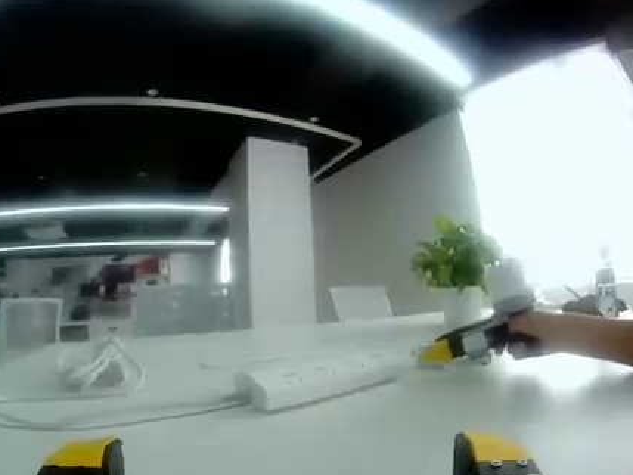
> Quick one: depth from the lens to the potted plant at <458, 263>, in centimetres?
Close to 96 cm.
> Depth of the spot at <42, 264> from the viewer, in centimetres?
The spot at <42, 264> sits about 320 cm away.
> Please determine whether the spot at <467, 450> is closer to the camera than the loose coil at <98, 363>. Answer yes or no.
yes
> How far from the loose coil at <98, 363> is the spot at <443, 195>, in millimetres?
It comes to 2776 mm.
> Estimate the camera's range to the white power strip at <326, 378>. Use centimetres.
Approximately 31 cm.
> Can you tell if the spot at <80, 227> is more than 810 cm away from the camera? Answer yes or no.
no
